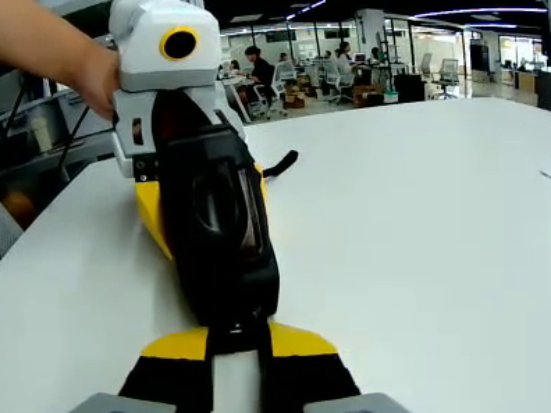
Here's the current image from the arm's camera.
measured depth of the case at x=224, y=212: 0.114 m
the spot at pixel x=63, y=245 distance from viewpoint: 0.214 m
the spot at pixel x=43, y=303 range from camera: 0.144 m
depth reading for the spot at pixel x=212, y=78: 0.202 m
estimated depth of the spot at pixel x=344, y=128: 0.460 m
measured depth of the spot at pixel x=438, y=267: 0.151 m
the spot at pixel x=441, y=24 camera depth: 4.621 m
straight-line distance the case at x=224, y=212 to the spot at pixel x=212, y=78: 0.134 m
